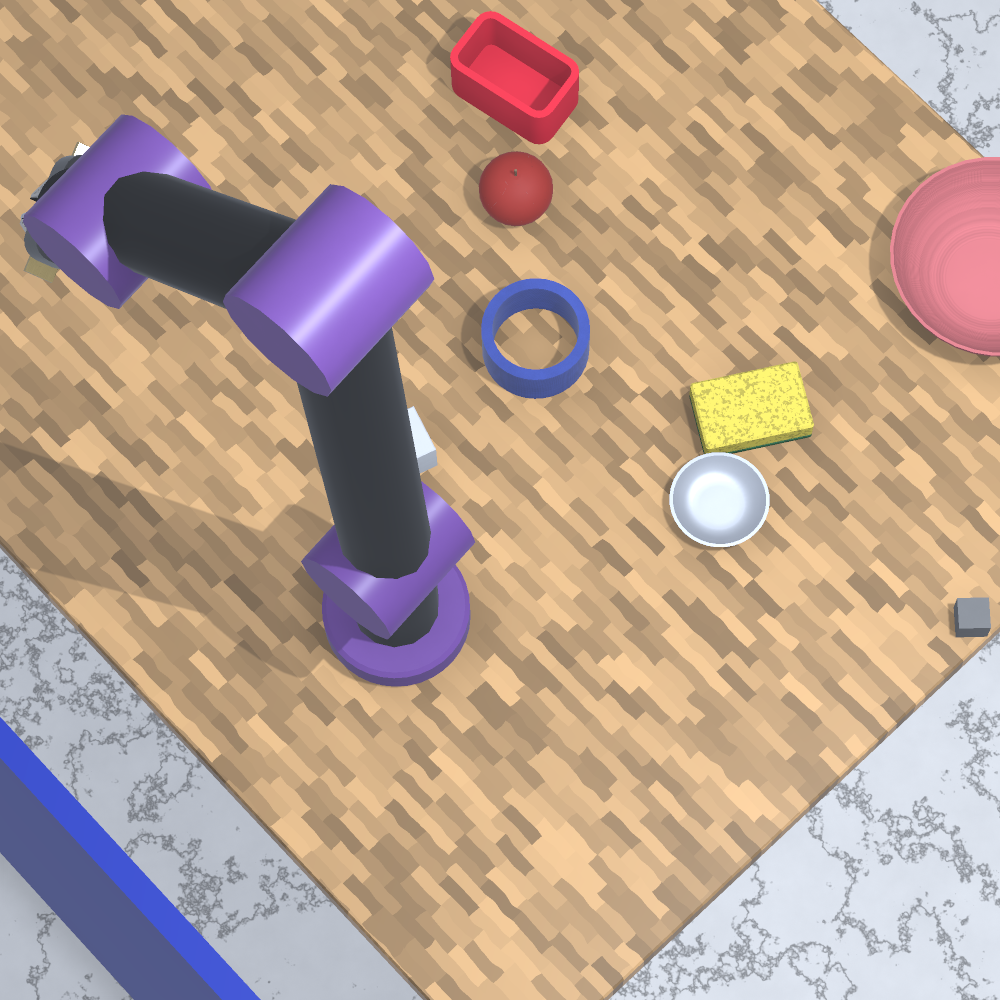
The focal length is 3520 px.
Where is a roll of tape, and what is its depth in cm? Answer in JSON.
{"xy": [535, 299], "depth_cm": 311.3}
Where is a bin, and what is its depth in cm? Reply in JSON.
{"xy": [514, 77], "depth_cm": 320.2}
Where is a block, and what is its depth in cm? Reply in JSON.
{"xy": [972, 617], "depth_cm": 301.1}
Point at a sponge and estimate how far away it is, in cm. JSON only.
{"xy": [751, 409], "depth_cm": 307.1}
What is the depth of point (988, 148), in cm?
395.8
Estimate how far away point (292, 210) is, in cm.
316.7
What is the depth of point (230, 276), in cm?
239.4
